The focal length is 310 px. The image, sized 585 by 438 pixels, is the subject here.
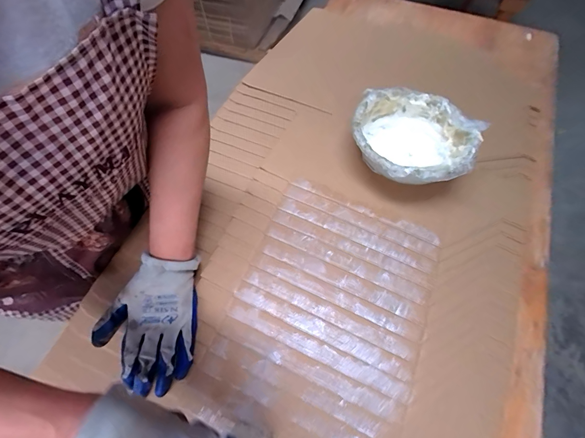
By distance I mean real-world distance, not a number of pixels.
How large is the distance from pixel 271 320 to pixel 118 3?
1.200 ft

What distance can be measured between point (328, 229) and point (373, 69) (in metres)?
0.52

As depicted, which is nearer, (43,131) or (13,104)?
(13,104)

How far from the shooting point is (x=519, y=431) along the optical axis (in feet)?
1.31

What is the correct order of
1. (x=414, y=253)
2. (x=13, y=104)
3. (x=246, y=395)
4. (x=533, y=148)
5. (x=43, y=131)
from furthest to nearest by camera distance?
1. (x=533, y=148)
2. (x=414, y=253)
3. (x=246, y=395)
4. (x=43, y=131)
5. (x=13, y=104)

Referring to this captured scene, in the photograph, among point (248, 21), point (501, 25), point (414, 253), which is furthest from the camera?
point (248, 21)

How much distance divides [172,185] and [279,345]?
9.77 inches

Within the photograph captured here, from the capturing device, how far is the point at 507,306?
0.44 meters

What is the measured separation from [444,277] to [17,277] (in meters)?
0.56

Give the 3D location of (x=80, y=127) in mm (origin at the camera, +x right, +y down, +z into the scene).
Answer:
(-148, -64, 215)

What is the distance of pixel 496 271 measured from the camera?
463mm

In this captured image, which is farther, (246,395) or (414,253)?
(414,253)

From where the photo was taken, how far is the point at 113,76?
0.706 ft

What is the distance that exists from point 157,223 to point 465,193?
1.555 ft

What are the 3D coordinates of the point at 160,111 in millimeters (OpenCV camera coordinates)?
(-147, -121, 346)

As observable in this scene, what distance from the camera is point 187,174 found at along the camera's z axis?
38.4 centimetres

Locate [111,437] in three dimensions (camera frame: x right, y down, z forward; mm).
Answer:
(-150, 182, 257)

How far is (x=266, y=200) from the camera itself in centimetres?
49.7

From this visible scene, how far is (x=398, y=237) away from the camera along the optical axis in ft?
1.51

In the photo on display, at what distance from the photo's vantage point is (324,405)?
380 millimetres

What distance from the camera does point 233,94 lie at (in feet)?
2.08

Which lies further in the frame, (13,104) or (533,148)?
(533,148)

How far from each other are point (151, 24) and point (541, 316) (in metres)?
0.61
